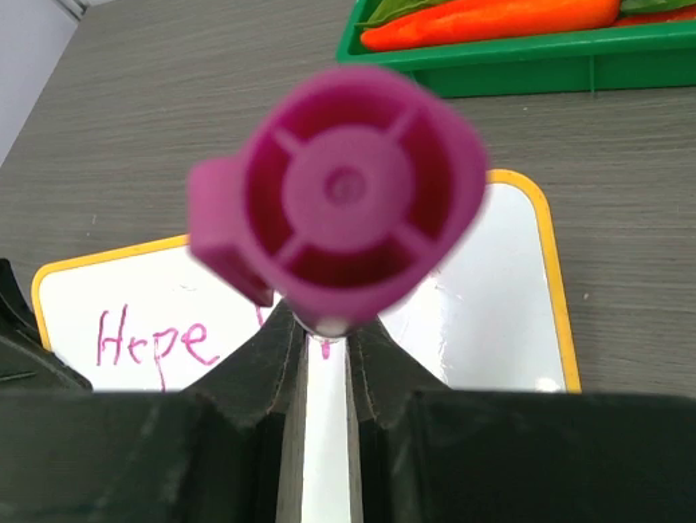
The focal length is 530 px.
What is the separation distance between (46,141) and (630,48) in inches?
26.08

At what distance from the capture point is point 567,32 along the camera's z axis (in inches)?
13.00

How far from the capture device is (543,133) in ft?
1.22

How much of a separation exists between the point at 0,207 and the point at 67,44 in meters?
0.28

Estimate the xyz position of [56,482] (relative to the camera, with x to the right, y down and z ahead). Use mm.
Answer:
(-17, 13, 31)

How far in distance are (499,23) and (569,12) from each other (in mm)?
43

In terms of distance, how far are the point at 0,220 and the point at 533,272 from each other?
0.65 meters

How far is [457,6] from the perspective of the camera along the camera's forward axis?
13.99 inches

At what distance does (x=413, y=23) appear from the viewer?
0.37 m

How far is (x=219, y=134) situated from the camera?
521 mm

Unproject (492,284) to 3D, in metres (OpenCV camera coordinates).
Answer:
(0.062, 0.010, 0.228)

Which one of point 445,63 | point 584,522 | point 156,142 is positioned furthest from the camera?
point 156,142

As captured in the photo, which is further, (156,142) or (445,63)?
(156,142)

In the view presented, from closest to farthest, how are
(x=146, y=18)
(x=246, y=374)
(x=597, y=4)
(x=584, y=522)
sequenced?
(x=584, y=522)
(x=246, y=374)
(x=597, y=4)
(x=146, y=18)

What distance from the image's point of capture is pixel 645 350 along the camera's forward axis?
0.961 ft

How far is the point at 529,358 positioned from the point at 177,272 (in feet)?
0.59

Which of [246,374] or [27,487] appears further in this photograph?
[246,374]

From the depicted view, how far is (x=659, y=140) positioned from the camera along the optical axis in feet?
1.11

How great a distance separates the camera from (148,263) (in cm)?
28.5

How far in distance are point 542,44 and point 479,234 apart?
17.9 cm

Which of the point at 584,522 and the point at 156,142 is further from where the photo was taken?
the point at 156,142

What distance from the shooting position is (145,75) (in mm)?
629

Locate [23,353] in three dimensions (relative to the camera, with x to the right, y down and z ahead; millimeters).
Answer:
(-195, 55, 311)
